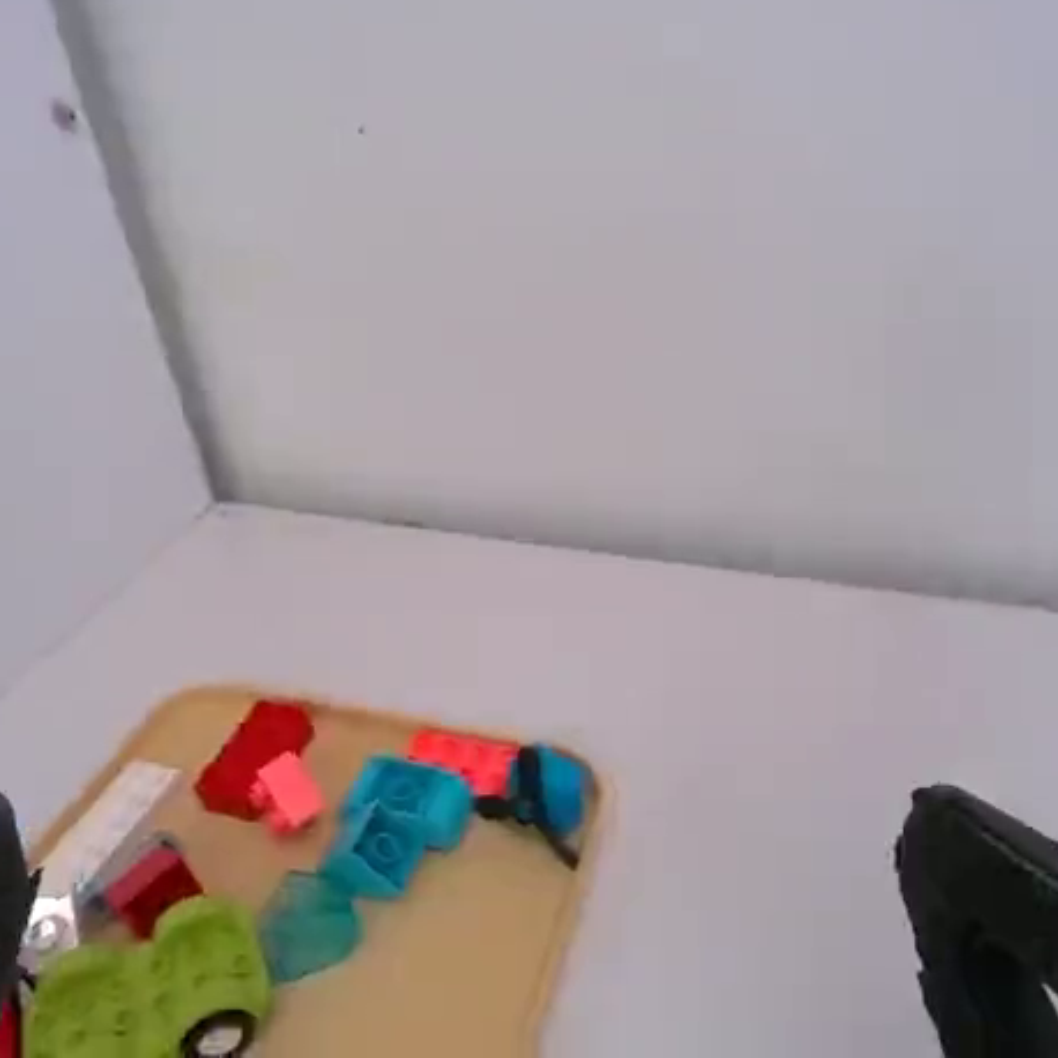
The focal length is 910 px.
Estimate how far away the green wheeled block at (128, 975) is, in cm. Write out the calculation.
Real span ≈ 9.5 cm
Edge pixels: (40, 975), (269, 975)
Apparent span = 269 − 40 = 229 px
Depth = focal length × real span / apparent span = 910 × 9.5 / 229 = 37.8 cm
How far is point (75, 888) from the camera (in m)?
0.424
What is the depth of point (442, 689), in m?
0.527
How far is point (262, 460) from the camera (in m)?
0.741
